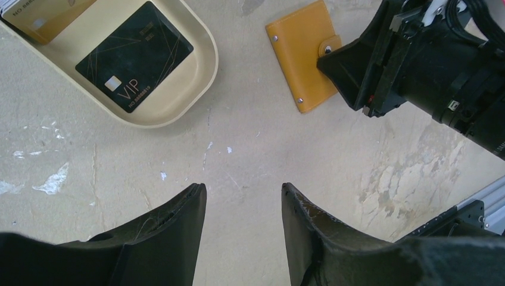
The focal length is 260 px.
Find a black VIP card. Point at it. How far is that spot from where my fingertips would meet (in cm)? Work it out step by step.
Where the fingertips would meet: at (242, 188), depth ≈ 14.8 cm
Black VIP card: at (136, 58), depth ≈ 22.2 cm
Forward = object depth - fingertip depth = 22.2 - 14.8 = 7.4 cm
Right of the fingertips ≈ -9.7 cm
Down from the fingertips ≈ -10.1 cm
Total distance = sqrt(forward^2 + right^2 + down^2) = sqrt(7.4^2 + (-9.7)^2 + (-10.1)^2) = 15.8 cm
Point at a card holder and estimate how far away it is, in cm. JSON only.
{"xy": [302, 36], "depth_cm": 27.5}
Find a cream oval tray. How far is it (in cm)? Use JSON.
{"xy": [186, 83], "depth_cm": 24.6}
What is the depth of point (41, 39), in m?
0.186
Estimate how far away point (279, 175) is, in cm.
30.5
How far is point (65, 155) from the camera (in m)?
0.213
